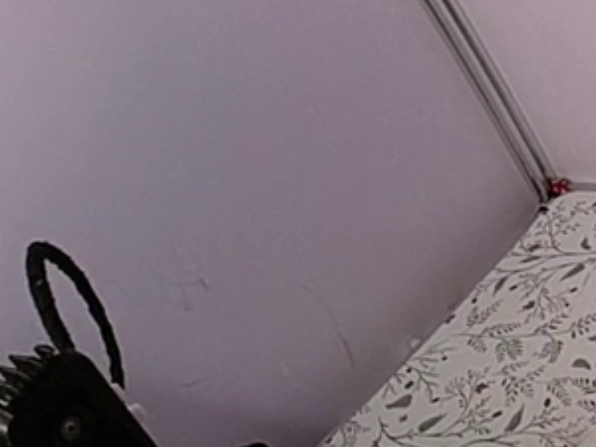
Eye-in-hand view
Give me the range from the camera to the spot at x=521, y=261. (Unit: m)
0.761 meters.
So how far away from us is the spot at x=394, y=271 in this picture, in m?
0.820 meters.
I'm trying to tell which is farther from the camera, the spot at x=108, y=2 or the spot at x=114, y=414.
The spot at x=108, y=2.
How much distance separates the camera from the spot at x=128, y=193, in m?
0.688 meters.
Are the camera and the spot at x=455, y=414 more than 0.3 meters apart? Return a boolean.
True
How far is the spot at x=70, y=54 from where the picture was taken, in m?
0.655 meters.
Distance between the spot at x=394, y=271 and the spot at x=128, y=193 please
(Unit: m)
0.334 meters.
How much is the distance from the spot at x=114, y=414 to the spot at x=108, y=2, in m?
0.575 meters.
